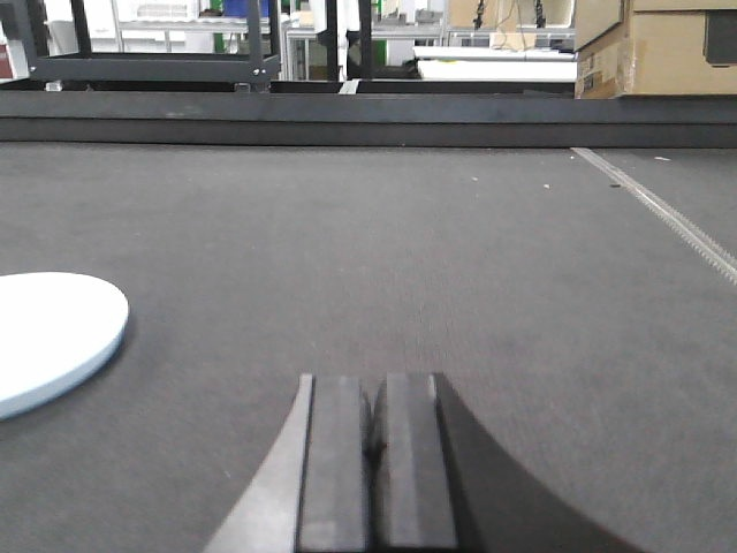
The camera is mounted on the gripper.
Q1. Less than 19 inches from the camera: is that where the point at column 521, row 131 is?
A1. no

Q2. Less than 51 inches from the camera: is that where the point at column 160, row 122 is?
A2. yes

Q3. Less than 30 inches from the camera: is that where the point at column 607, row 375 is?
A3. yes

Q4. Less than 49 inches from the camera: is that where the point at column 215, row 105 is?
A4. yes

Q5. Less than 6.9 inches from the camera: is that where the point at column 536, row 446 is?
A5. no

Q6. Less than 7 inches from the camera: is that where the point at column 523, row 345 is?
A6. no

